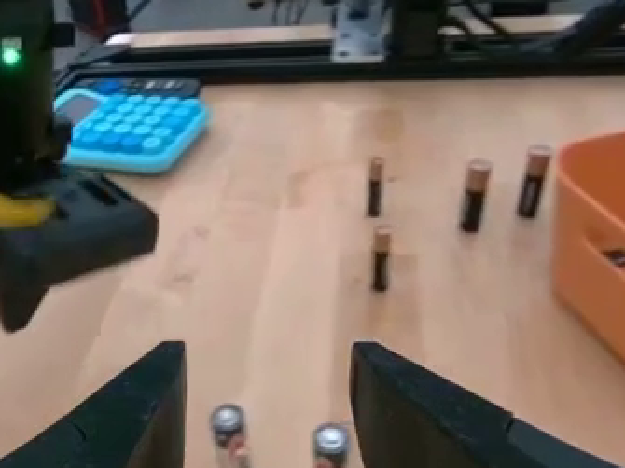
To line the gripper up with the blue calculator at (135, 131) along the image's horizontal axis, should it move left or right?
left
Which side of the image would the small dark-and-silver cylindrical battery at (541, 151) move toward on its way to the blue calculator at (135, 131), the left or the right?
left
